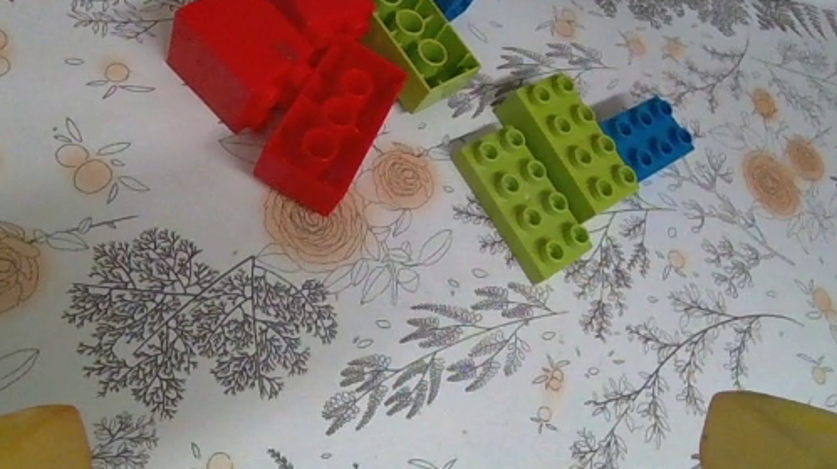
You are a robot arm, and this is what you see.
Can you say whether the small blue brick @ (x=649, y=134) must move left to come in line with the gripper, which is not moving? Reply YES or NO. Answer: YES.
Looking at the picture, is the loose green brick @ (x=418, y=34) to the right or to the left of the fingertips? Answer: Right.
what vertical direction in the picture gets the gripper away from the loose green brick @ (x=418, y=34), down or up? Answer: Down.
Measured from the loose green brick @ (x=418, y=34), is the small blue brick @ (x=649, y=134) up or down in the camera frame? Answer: Down.
